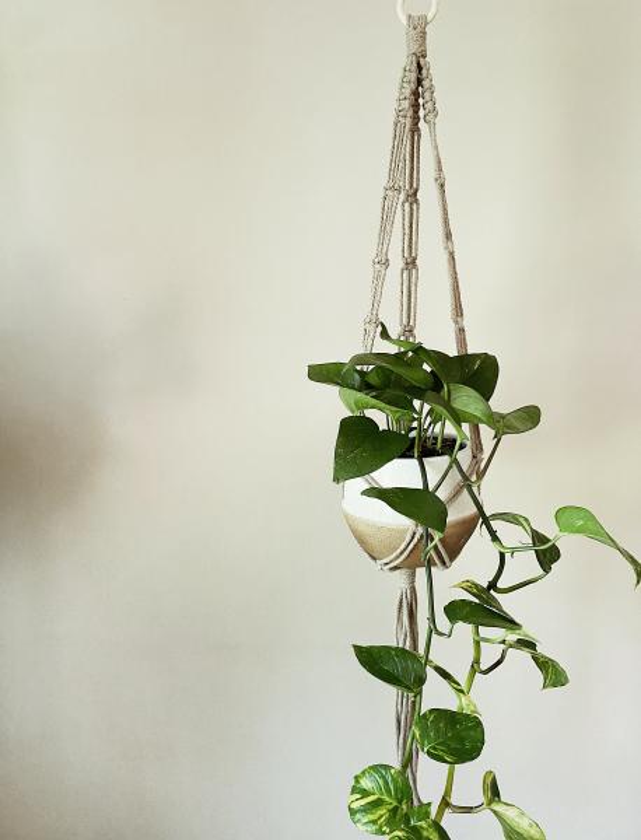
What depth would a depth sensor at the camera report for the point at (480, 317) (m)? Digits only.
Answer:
1.82
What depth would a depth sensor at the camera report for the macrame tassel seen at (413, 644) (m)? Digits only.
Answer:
1.50
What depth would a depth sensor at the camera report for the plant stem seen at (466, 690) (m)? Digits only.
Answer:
1.32
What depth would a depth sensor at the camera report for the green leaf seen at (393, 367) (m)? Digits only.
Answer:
1.28
